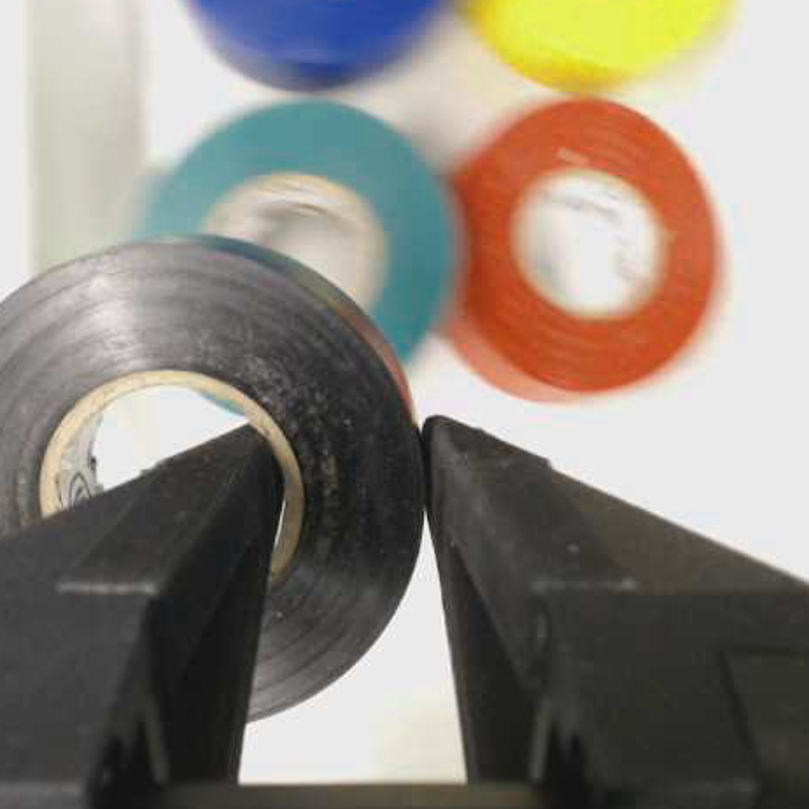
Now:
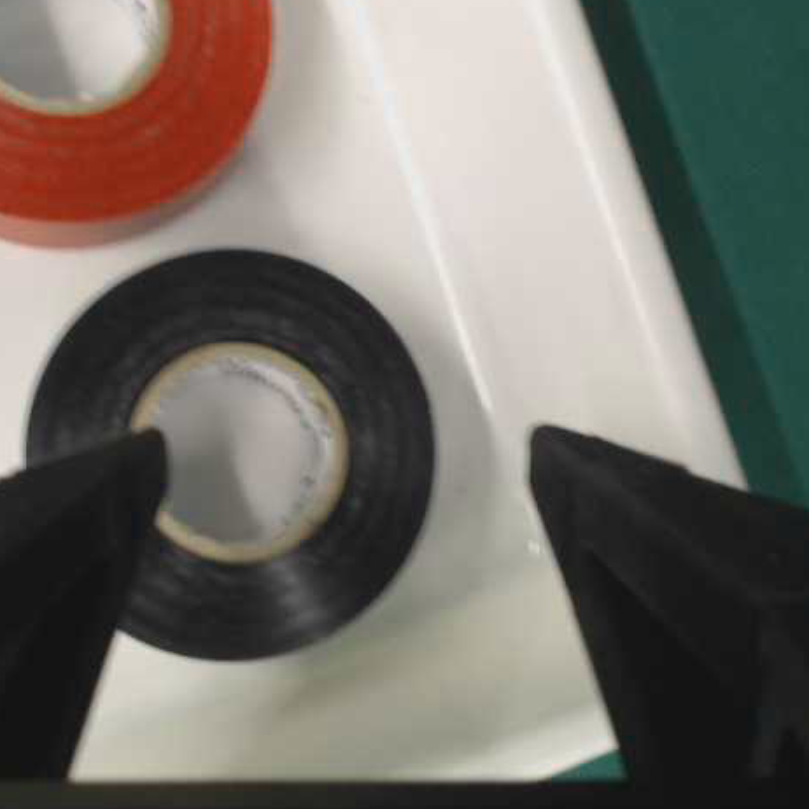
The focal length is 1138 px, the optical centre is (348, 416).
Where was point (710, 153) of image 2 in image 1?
out of view
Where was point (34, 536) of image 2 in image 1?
on the gripper
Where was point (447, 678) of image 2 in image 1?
hidden
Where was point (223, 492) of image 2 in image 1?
hidden
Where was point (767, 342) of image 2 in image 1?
out of view
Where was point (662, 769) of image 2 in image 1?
on the gripper
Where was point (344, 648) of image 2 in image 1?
hidden
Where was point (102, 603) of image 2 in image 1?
on the gripper
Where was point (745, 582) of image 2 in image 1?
on the gripper
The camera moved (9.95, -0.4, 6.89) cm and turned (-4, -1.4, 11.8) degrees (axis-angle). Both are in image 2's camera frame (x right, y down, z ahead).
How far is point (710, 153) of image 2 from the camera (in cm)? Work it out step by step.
Match in image 1: out of view, so can't triangulate
Depth ≈ 23.4 cm
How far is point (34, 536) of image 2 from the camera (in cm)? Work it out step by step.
Match in image 1: it moves with the camera, so can't triangulate
Depth ≈ 10.9 cm
